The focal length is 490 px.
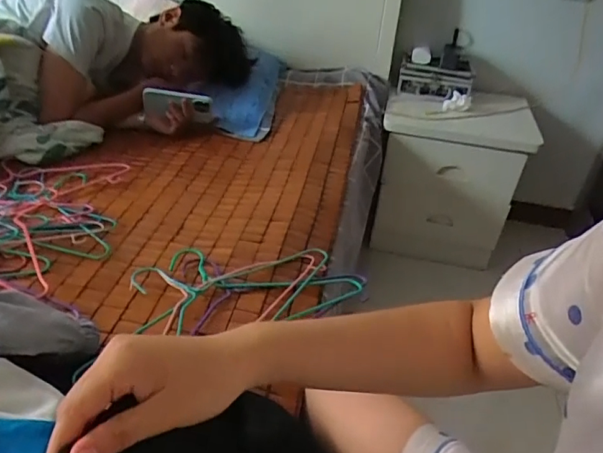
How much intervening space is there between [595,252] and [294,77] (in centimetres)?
125.2

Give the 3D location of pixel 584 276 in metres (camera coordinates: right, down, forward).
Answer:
(0.164, 0.029, 0.284)

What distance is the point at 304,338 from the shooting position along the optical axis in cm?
34.8

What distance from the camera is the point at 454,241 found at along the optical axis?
155.2cm

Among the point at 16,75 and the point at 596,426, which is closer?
the point at 596,426

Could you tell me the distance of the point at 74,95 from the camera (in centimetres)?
112.1

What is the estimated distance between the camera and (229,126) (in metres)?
1.22

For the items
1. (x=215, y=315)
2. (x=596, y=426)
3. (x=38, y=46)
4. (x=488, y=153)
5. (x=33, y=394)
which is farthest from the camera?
(x=488, y=153)

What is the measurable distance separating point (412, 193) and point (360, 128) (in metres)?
0.29

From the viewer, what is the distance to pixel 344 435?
570mm

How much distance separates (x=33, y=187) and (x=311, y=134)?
1.900 ft

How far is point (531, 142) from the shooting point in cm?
132.2

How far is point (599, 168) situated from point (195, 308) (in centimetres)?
135.0

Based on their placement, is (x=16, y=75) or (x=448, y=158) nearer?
(x=16, y=75)

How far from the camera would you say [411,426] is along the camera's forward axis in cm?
55.7

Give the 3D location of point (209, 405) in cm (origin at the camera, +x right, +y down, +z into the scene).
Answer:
(-5.8, 11.3, 30.9)

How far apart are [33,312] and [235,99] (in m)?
0.78

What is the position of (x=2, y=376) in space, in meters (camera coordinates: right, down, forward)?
(-0.318, 0.160, 0.521)

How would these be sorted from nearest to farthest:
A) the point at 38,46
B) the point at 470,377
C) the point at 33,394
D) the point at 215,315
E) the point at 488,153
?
the point at 470,377, the point at 33,394, the point at 215,315, the point at 38,46, the point at 488,153

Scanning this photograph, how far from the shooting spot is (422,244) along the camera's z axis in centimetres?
156.9

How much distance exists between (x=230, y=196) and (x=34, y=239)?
0.36 meters

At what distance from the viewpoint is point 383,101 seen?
54.14 inches
